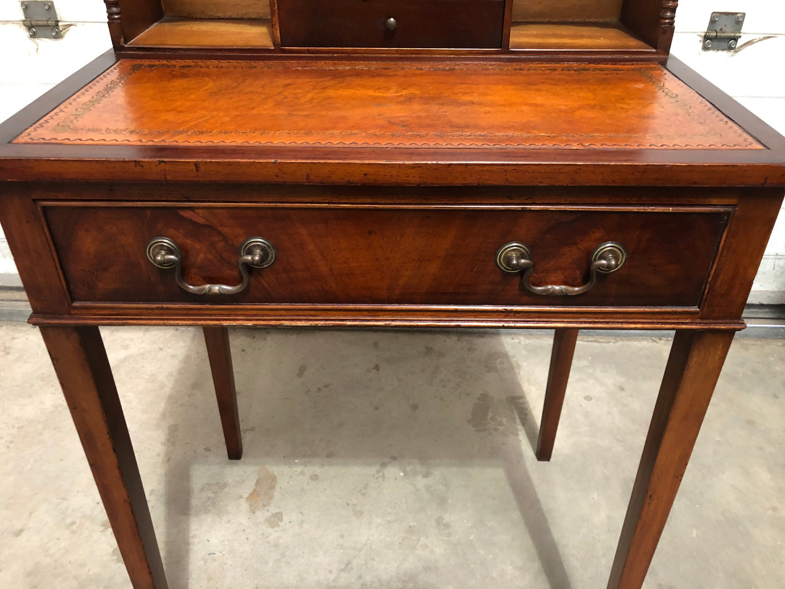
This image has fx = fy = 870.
Compute the real length of the drawer front seen at (387, 255). In cm, please. Format: JSON
Answer: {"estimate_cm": 51.1}
How long would the brass drawer handle seen at (175, 261) be if I held it up to a ruler in cm? Format: JSON
Answer: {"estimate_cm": 9.5}
